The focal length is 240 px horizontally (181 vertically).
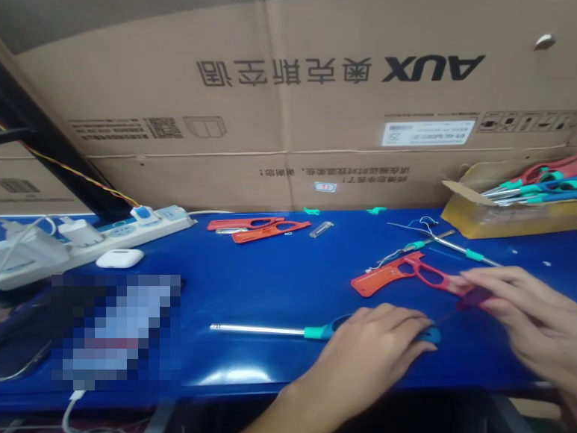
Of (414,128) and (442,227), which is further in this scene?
(442,227)

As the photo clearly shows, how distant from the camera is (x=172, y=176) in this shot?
506 millimetres

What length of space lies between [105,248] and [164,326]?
0.219 meters

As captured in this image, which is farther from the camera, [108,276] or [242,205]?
[242,205]

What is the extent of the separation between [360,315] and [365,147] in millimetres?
353

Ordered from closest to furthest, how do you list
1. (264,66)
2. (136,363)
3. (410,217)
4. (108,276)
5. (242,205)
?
(136,363) < (264,66) < (108,276) < (410,217) < (242,205)

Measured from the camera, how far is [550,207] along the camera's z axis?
1.128ft

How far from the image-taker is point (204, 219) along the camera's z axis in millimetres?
539

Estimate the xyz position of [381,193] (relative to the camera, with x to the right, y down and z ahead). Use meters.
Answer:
(0.199, -0.064, 0.487)

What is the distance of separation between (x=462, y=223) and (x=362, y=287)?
26.1cm

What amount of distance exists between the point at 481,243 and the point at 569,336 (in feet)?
1.007

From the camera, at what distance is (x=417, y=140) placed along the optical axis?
0.391 m

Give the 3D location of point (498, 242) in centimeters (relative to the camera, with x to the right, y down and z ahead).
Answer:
(39.9, 6.5, 40.1)

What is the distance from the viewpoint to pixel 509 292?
156mm

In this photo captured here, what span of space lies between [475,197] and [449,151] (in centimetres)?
12.1

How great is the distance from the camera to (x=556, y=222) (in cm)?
35.9

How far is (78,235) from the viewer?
443 millimetres

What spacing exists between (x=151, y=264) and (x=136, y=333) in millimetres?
139

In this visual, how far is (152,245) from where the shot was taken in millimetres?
466

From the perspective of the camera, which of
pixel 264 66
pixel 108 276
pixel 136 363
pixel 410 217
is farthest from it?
pixel 410 217

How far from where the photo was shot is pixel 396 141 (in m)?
0.396

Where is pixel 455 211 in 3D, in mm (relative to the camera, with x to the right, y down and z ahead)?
(329, -13, 430)

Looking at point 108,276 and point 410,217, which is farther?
point 410,217
